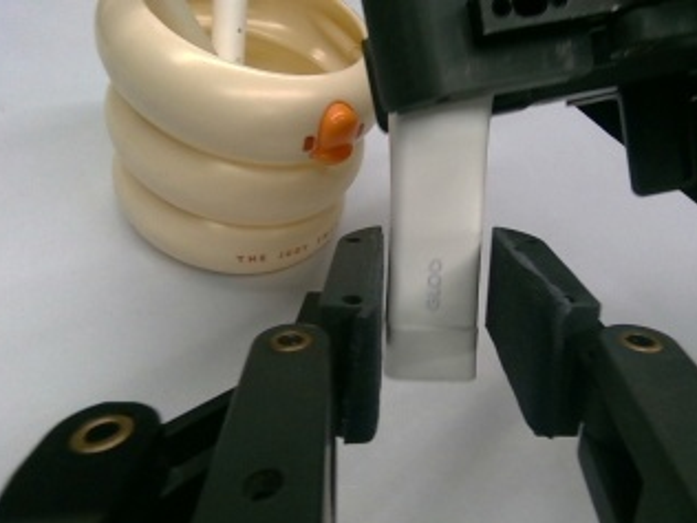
Q1. Considering only the white tube and the orange duck bill, is the orange duck bill in the background or the foreground?
A: the foreground B: the background
A1. B: the background

Q2. In a coordinate system for this image where y increases upward, would the white tube get a higher y value than the orange duck bill?
A: yes B: no
A2. B: no

Q3. If depth keying removed only the more distant of the orange duck bill and the white tube, would the white tube stay in the picture?
A: no B: yes
A3. B: yes

